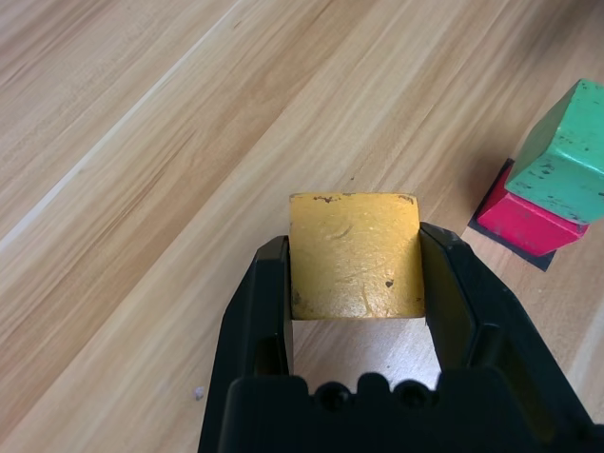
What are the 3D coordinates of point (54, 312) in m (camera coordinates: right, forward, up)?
(-0.143, 0.214, -0.050)

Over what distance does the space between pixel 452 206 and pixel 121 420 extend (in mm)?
220

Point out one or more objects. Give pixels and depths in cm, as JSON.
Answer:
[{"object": "yellow block", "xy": [356, 255], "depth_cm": 10.9}]

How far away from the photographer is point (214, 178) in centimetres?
23.8

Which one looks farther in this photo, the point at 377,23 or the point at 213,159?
the point at 377,23

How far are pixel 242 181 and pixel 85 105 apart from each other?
13.0 centimetres

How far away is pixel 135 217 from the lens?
0.23 metres

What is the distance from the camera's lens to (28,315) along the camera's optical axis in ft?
0.70

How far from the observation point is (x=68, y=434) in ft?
0.64

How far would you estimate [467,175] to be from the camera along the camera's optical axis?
0.23 metres

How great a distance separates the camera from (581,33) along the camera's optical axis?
261mm

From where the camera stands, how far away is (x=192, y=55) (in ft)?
0.89

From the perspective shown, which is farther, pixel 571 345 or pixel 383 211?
pixel 571 345

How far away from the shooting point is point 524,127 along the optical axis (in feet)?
0.79

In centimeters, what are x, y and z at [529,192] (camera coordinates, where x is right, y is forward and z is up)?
(10.7, 17.4, 1.6)

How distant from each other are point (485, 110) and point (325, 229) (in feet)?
0.63

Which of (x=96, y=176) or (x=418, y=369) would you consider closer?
(x=418, y=369)

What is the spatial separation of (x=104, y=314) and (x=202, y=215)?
7.9 cm
